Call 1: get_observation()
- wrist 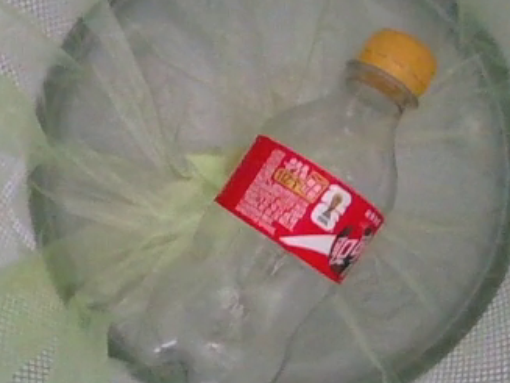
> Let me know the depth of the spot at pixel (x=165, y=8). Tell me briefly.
Its depth is about 29.1 cm.
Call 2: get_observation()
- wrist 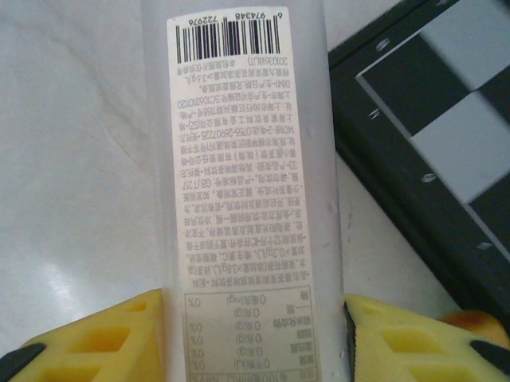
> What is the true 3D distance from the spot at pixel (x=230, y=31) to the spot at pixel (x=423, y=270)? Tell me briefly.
Around 17.0 cm, point to point.
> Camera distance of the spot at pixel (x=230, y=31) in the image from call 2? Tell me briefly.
The camera is 7.7 cm from the spot at pixel (x=230, y=31) in the image from call 2.
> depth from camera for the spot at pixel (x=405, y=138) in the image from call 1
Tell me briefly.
The depth is 28.6 cm.
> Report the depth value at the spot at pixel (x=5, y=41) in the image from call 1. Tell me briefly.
It's roughly 29.0 cm from the lens.
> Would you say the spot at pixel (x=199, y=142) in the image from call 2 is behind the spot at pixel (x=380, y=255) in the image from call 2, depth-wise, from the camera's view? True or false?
false
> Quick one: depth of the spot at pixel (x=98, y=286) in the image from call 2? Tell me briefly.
Approximately 18.6 cm.
